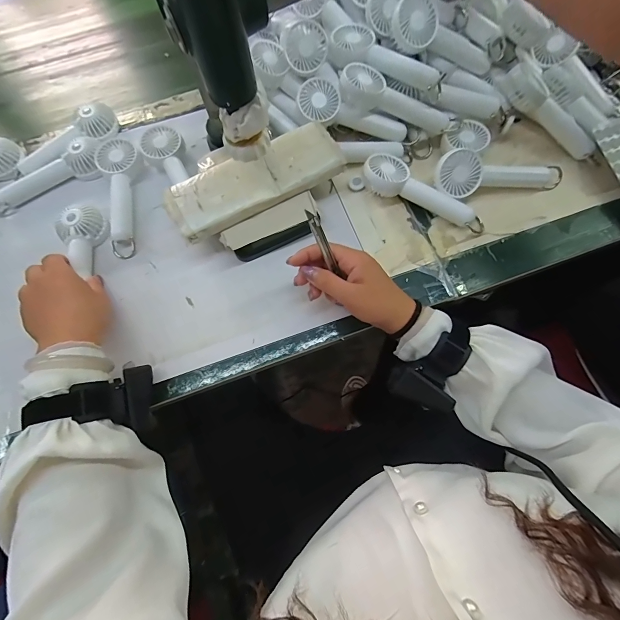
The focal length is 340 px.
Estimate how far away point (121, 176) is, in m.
0.437
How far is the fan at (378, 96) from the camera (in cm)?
44.6
